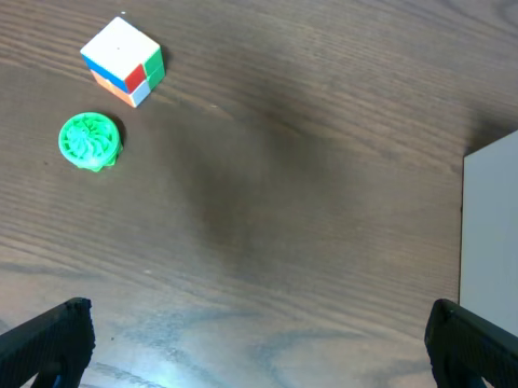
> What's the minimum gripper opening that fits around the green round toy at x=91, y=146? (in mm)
I'd say 54 millimeters.
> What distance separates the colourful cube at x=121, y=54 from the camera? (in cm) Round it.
About 31 centimeters from the camera.
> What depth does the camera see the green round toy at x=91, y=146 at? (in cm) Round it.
About 31 centimeters.
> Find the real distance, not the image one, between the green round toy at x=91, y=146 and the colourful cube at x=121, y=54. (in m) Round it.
Roughly 0.09 meters.
